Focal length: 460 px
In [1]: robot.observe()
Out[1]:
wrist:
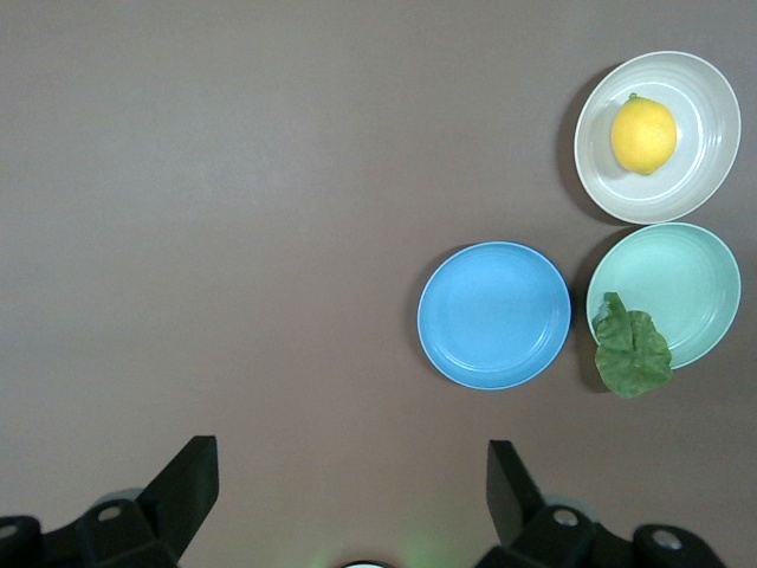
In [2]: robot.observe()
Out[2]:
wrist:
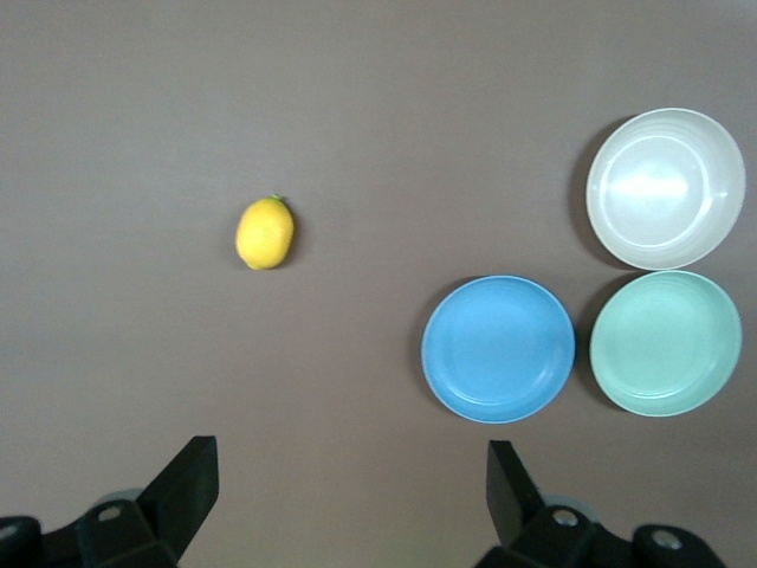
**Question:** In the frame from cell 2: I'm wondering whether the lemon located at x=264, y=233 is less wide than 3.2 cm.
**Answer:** no

